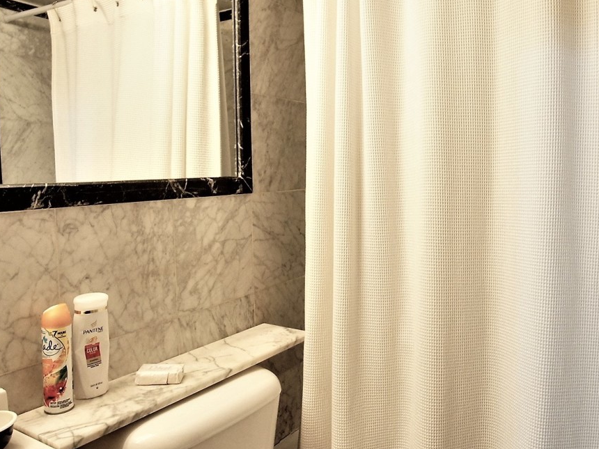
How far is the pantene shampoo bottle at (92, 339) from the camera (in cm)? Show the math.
Opposite edges: (90, 293), (90, 398)
True size ≈ 23.0 cm
Size in pixels = 398 − 293 = 105 px
Focal length ≈ 490 px
Depth = focal length × true size / size in pixels = 490 × 23.0 / 105 = 107.3 cm
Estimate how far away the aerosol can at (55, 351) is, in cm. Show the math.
Opposite edges: (56, 304), (59, 413)
True size ≈ 22.5 cm
Size in pixels = √((59 − 56)² + (413 − 304)²) = 109 px
Depth = focal length × true size / size in pixels = 490 × 22.5 / 109 = 101.1 cm
